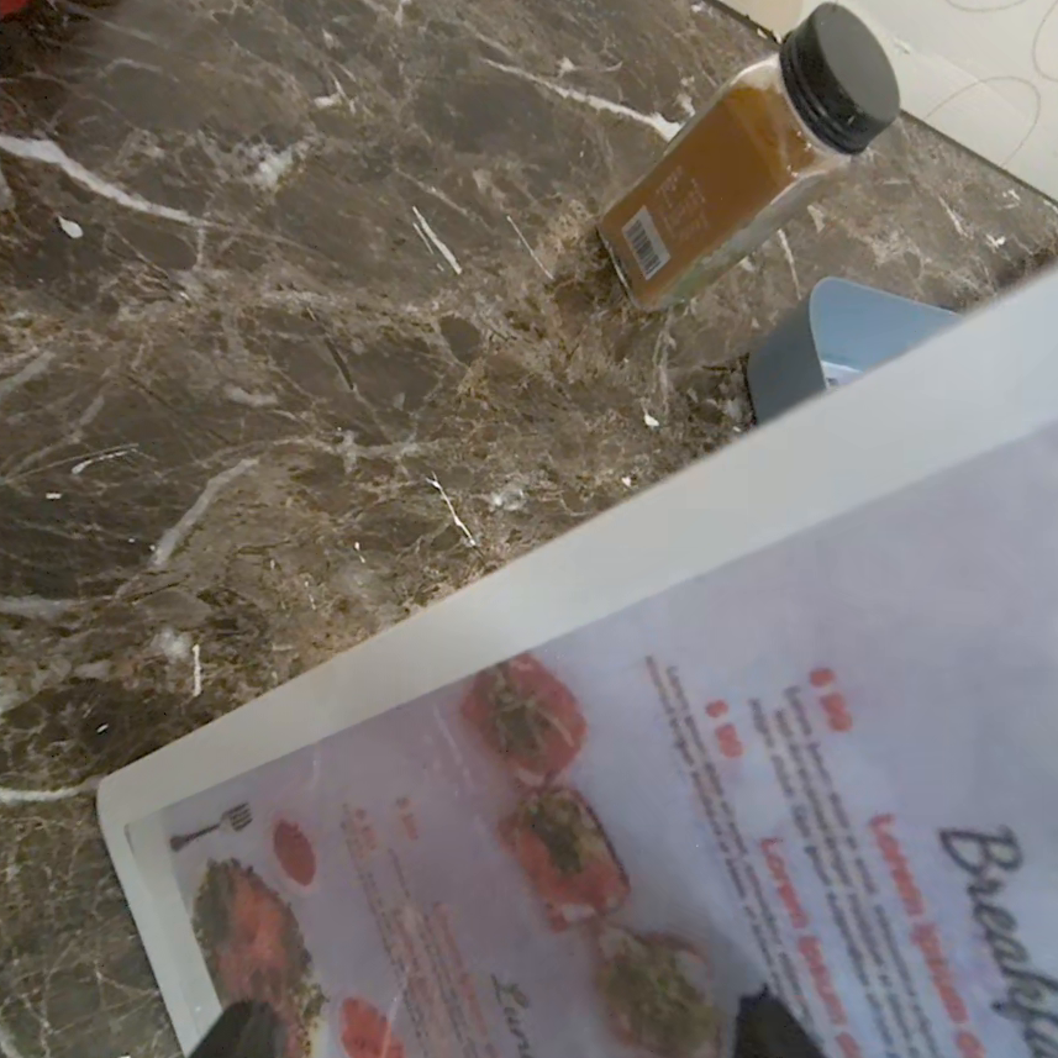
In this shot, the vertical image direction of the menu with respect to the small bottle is down.
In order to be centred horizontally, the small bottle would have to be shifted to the left.
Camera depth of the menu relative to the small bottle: closer.
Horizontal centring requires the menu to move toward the left.
